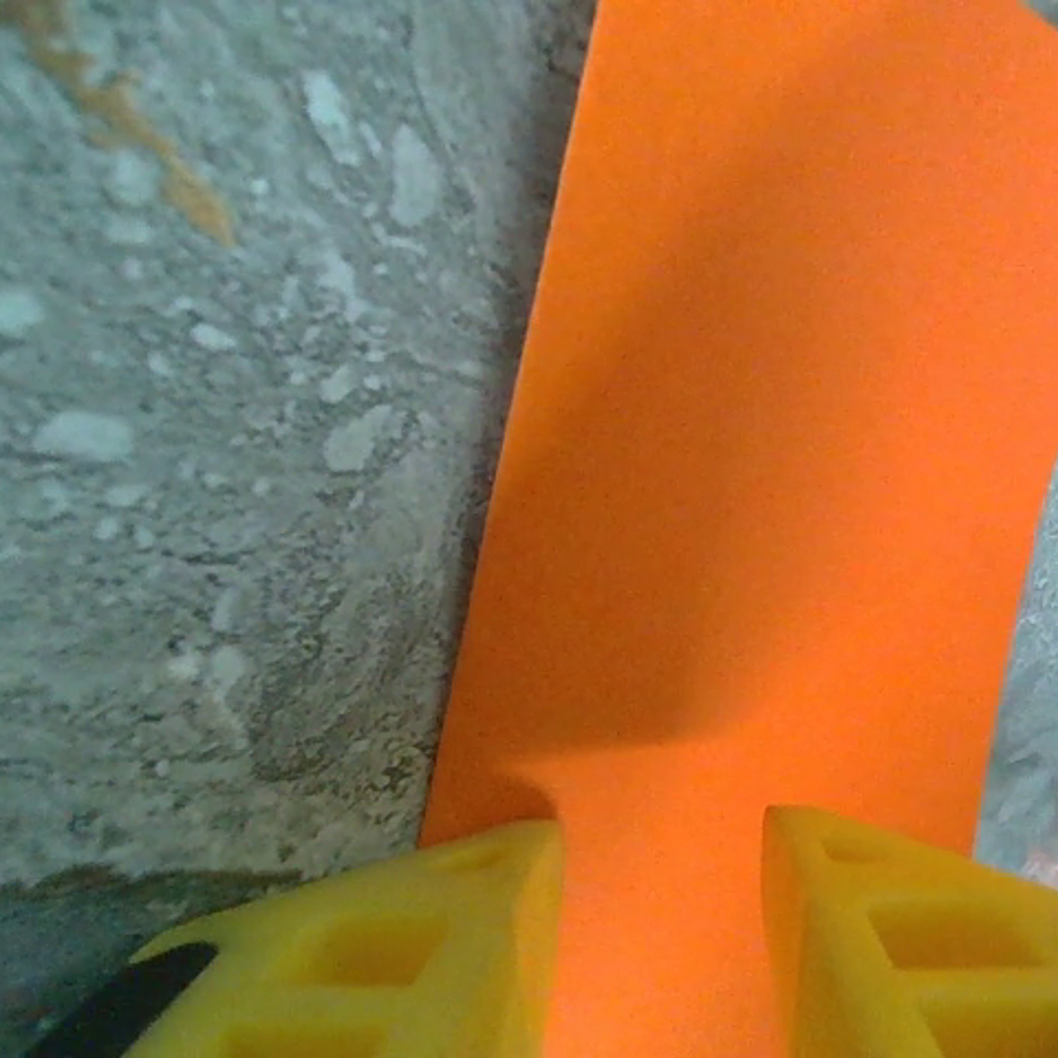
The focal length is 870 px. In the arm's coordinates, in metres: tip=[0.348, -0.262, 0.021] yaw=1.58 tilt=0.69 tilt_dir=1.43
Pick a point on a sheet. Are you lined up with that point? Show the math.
Sheet: at (805, 441)
Going straight down, the gripper lands at: (620, 823)
Gap right in the image ≈ 0.024 m
Gap up in the image ≈ 0.040 m
Image right, in the arm's axes = (cos(yaw), sin(yaw)) = (cos(1.58), sin(1.58)) = (-0.009, 1.000)
Image up, in the arm's axes = (-sin(yaw), cos(yaw)) = (-1.000, -0.009)
Move = gap right × image right + gap up × image up = 0.024 × (-0.009, 1.000) + 0.040 × (-1.000, -0.009) = (-0.040, 0.024) m
Goal = tip + move = (0.348, -0.262) + (-0.040, 0.024) = (0.308, -0.238) m
Length of the move = √((-0.040)² + 0.024²) = 0.047 m
Lined up (within 0.02 m)? 0.047 ≥ 0.02, so no
